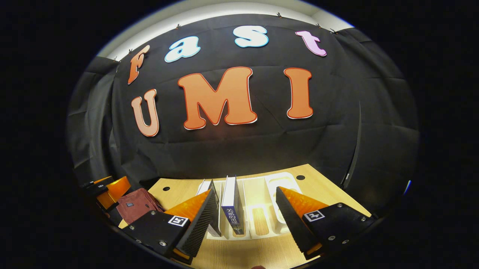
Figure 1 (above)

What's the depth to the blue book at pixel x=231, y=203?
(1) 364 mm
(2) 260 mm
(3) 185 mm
2
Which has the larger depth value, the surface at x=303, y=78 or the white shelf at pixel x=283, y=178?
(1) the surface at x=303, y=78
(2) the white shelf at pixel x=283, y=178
1
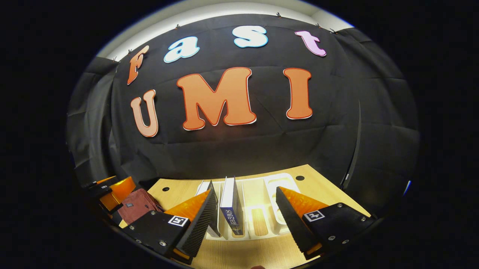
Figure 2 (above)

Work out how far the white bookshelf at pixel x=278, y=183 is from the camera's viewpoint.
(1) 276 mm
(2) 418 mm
2
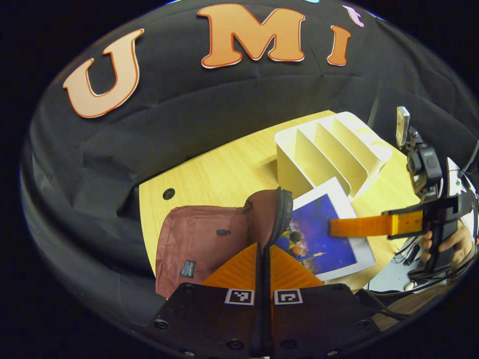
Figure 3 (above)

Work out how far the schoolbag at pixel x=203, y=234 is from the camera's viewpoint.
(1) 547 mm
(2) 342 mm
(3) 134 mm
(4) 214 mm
2
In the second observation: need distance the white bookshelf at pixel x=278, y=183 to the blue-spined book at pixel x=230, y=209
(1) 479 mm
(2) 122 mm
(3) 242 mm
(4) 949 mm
3
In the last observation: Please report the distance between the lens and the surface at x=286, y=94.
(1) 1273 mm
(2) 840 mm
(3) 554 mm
3
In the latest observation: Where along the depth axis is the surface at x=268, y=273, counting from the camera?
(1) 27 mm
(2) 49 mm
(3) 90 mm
3
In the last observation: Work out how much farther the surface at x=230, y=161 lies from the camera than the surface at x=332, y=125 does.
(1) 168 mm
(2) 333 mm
1
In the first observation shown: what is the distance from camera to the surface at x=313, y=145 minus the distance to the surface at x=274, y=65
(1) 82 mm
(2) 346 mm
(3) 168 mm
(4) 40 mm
3
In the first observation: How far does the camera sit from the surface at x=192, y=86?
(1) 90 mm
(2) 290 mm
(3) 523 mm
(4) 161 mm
3
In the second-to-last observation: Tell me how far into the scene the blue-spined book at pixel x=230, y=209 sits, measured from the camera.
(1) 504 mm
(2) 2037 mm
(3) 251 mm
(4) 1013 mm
3
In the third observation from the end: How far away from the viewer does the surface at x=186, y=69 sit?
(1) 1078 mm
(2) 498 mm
2
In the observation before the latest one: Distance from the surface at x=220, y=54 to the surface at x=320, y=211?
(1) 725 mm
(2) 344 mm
1
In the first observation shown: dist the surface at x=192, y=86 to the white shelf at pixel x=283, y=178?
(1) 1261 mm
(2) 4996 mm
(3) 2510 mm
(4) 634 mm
4
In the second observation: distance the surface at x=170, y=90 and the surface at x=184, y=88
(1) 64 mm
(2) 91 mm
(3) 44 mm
2
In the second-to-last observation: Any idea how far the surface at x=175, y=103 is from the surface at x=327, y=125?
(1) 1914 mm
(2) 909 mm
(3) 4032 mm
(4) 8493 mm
2
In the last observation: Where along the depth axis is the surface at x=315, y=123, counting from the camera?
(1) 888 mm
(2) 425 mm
2
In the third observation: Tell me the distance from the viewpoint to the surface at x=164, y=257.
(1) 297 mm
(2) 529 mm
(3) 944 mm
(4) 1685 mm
1
